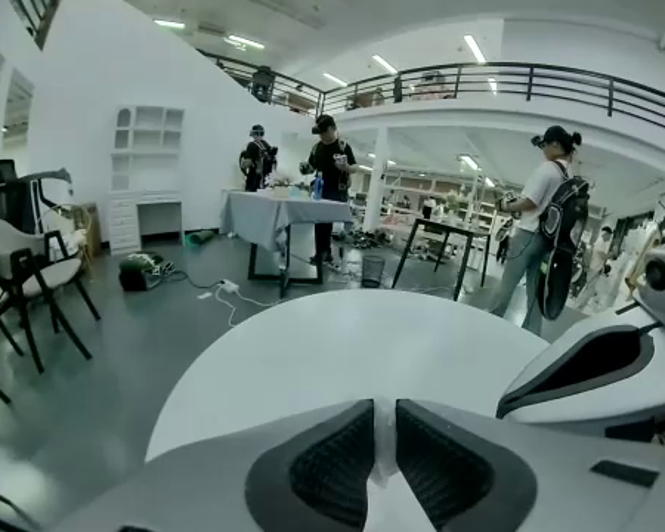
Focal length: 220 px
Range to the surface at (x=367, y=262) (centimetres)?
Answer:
229.3cm
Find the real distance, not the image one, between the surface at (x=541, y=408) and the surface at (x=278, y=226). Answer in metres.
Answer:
1.494m
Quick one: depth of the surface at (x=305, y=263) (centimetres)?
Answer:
277.7cm
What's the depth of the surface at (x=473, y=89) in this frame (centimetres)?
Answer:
320.1cm
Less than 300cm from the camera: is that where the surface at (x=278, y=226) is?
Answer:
Yep
